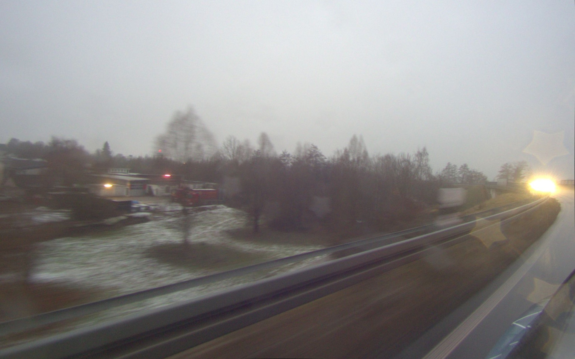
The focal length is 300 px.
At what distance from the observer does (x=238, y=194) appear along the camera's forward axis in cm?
4883

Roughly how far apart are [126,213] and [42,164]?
88.2 ft

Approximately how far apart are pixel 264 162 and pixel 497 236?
135ft

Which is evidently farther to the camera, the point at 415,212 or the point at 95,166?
the point at 95,166

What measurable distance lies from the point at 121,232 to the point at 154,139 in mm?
15829

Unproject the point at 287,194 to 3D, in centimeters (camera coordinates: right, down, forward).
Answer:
(66, 325, 5580)

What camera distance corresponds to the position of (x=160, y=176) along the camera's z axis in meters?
31.7

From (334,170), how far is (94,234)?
32.5 metres

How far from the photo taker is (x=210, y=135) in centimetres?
3438

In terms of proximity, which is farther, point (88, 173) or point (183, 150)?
point (88, 173)

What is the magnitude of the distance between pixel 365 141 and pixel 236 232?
25.5 m

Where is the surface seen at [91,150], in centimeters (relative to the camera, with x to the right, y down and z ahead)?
(-2799, -364, 4319)

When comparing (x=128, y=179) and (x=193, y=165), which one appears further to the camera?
(x=128, y=179)

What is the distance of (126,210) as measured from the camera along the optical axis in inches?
1938

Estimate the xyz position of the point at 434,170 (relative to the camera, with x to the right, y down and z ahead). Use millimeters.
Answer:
(28973, -1075, 57017)

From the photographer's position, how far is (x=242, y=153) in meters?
49.4

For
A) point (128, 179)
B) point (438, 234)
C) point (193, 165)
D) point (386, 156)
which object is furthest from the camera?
point (128, 179)

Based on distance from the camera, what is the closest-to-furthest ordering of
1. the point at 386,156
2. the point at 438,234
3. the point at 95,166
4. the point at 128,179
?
the point at 438,234 < the point at 95,166 < the point at 386,156 < the point at 128,179

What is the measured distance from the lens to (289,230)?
163 ft

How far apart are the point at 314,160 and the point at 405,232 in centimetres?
3499

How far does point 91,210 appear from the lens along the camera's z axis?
40647 mm

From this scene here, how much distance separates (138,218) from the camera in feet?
156

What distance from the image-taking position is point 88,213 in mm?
41406
